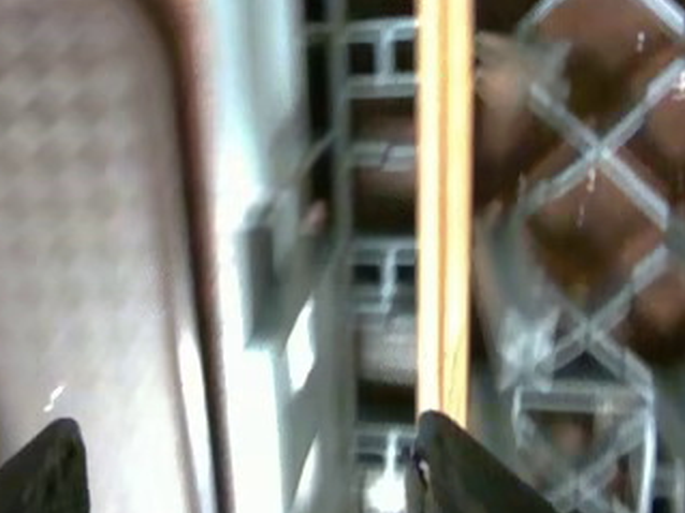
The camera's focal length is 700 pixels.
What depth does the camera see point (x=591, y=50) at?
a: 6 cm
b: 11 cm
c: 3 cm
d: 21 cm
d
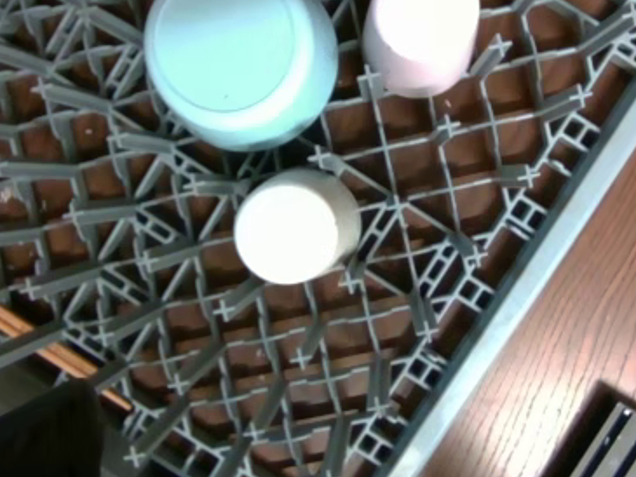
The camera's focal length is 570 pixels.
What depth does the camera see point (x=361, y=289) at?
a: 75 cm
b: 41 cm
b
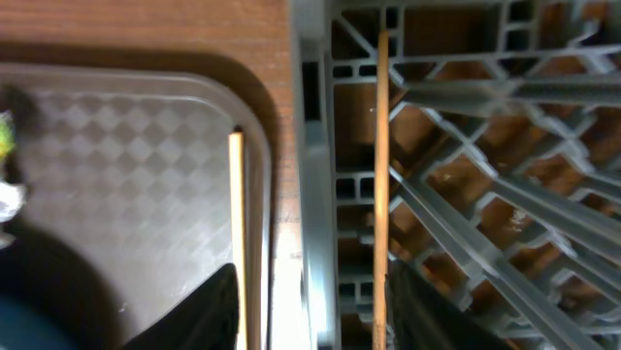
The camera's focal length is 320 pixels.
What depth does the camera see point (x=273, y=81) at?
a: 4 cm
b: 18 cm
c: 9 cm
d: 36 cm
b
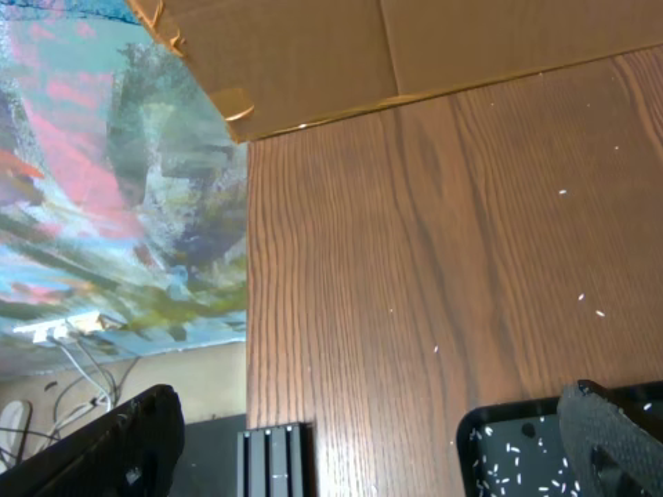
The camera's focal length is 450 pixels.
What depth does the camera see point (x=434, y=262) at?
a: 79 cm
b: 45 cm
b
